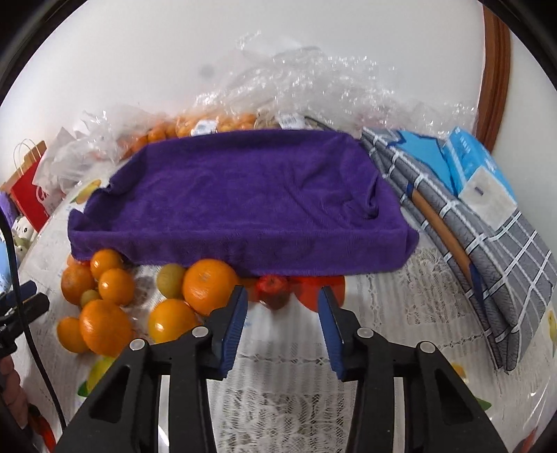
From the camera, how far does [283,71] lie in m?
0.33

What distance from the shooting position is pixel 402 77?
0.31 meters

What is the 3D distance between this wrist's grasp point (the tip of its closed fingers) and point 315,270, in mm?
37

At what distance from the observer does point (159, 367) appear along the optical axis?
0.06 meters

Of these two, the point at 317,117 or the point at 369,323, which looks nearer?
the point at 369,323

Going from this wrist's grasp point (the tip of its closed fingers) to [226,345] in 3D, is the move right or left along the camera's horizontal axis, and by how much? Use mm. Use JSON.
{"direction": "left", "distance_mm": 23}

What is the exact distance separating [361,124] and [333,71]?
12.9 centimetres

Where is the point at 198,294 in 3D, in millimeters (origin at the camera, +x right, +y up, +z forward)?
(-53, -37, 125)

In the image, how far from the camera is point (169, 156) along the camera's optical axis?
283 mm

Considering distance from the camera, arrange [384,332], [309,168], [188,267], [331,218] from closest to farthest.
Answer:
[384,332] < [188,267] < [331,218] < [309,168]

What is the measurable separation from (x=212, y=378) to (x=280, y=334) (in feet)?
0.24

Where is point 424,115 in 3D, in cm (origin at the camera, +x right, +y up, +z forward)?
(30.8, 26.5, 33.3)

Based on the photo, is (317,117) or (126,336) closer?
(126,336)

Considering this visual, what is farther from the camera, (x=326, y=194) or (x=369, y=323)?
(x=326, y=194)

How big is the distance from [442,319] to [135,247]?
26.1 cm

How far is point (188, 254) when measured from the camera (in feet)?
0.49

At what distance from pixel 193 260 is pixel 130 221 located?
0.406 ft

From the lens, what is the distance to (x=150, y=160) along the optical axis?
0.907 ft

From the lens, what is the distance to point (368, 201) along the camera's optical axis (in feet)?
0.61

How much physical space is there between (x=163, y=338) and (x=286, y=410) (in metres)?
0.09

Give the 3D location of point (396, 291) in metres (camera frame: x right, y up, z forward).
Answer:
(0.091, -0.043, 0.150)

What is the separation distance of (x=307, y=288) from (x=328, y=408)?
89 millimetres

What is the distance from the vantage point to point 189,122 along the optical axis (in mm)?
358

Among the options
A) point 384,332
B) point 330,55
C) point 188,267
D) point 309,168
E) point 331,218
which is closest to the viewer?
point 384,332

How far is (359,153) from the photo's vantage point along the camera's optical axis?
0.23m

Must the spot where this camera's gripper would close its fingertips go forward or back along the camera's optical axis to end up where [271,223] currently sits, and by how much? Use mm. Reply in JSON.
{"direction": "forward", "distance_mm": 64}

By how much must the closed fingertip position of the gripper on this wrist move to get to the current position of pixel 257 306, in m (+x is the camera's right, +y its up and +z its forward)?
(-0.019, -0.013, 0.019)
